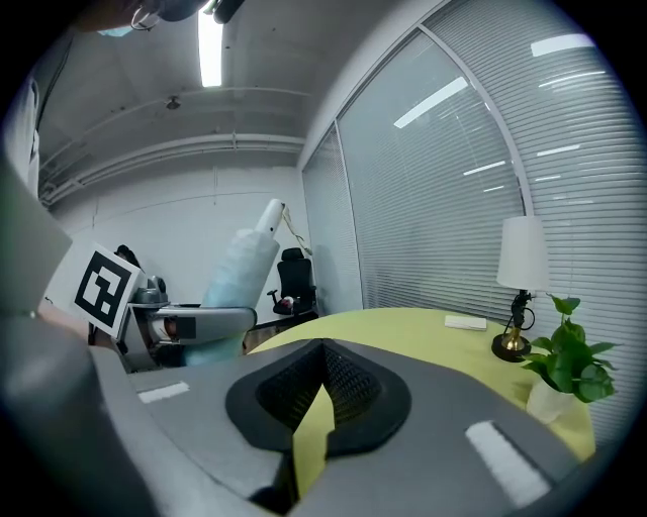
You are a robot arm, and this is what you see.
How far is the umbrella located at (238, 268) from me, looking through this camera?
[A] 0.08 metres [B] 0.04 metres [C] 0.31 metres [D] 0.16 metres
D
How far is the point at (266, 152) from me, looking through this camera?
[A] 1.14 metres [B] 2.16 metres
B
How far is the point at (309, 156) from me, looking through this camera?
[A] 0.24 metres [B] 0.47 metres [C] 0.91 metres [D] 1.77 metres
D
